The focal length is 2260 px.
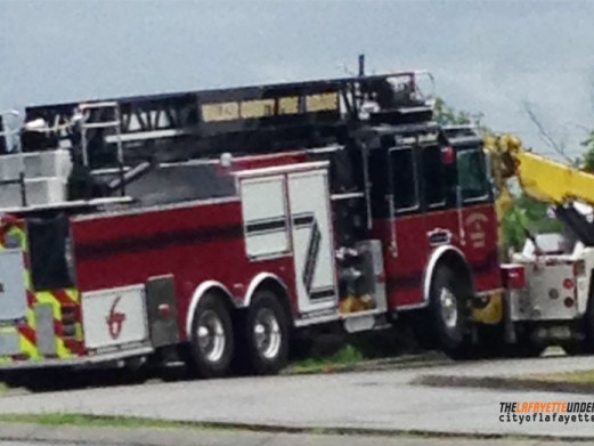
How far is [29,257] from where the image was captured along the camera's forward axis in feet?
75.9

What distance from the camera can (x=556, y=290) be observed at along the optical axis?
28.8 meters

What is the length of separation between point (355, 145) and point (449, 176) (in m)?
1.59

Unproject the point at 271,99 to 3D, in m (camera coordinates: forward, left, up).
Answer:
(27.16, 0.30, 1.48)

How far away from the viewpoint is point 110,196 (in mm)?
24586

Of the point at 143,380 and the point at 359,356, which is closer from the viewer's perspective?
the point at 143,380

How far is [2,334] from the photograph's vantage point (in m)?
23.4

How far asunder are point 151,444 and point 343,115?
11.6 m

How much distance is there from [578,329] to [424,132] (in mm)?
3455

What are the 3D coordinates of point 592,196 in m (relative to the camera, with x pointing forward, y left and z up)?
(30.92, -4.05, 0.36)

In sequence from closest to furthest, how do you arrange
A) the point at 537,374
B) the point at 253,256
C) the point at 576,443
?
the point at 576,443 → the point at 537,374 → the point at 253,256

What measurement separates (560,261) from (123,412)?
11.7 m

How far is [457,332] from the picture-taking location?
93.1 ft

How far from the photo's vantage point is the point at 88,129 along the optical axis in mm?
25697

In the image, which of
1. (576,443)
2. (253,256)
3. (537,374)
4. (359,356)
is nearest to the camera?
(576,443)

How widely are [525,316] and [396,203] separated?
9.49 feet

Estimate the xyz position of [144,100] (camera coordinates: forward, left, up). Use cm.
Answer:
(2637, 179, 143)

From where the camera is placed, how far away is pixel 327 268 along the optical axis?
2619cm

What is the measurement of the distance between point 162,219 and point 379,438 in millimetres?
8537

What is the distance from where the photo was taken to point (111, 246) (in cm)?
2304

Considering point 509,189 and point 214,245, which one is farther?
point 509,189

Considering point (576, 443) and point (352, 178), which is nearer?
point (576, 443)

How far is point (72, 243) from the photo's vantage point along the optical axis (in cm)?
2273
